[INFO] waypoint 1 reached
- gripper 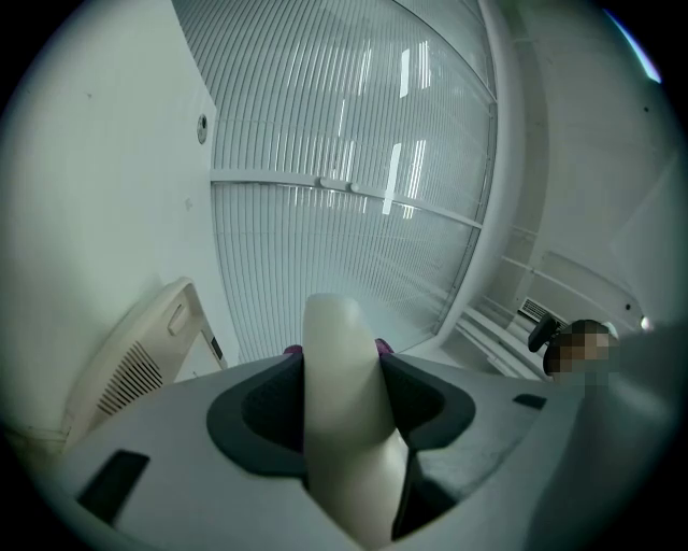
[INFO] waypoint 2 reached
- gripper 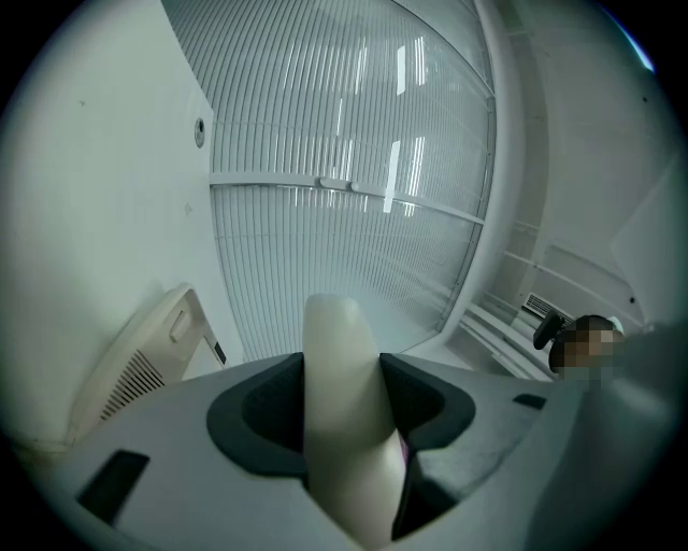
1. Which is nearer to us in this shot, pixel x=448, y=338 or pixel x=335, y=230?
Pixel x=335, y=230.
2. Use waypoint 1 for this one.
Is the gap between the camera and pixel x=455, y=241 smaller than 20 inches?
No.
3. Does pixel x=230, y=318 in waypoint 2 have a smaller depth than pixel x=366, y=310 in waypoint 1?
Yes.
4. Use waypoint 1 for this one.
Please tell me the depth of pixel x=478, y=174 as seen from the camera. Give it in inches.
32.4 inches.
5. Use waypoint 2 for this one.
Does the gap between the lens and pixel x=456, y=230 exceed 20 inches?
Yes.
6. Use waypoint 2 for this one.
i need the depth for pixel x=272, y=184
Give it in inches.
16.8 inches.
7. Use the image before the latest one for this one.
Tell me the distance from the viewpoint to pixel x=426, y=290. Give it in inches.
40.3 inches.
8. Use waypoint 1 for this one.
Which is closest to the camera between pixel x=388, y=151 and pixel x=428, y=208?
Pixel x=388, y=151.
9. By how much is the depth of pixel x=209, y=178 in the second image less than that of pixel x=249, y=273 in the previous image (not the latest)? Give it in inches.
7.2 inches.
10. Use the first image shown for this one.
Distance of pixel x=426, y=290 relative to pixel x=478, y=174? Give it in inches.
35.2 inches.
